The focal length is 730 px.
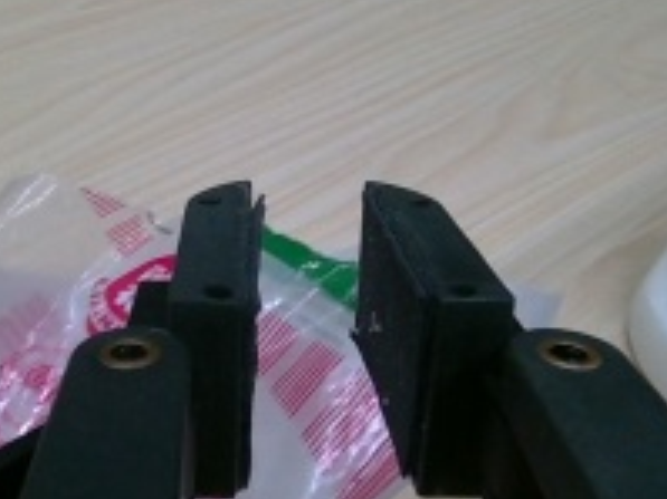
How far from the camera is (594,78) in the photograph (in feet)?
1.139

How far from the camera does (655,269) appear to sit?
23.2 cm

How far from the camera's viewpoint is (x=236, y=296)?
0.081 metres

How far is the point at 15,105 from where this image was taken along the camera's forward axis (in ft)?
0.920

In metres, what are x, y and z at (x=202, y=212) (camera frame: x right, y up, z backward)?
(-0.018, 0.005, -0.099)

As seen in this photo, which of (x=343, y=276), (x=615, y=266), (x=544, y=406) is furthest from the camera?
(x=615, y=266)

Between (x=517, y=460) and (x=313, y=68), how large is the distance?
10.55 inches

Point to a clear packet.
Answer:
(35, 346)

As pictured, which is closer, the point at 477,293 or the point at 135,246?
the point at 477,293

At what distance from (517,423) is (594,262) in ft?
0.676

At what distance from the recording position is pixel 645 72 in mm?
357

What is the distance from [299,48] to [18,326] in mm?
218

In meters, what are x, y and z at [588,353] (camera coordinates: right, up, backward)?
(0.026, -0.011, -0.078)

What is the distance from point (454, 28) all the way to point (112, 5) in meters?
0.167

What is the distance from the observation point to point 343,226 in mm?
261

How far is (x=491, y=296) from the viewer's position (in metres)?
0.083

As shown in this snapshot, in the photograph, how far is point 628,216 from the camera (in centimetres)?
28.6

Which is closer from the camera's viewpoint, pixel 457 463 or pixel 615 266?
pixel 457 463
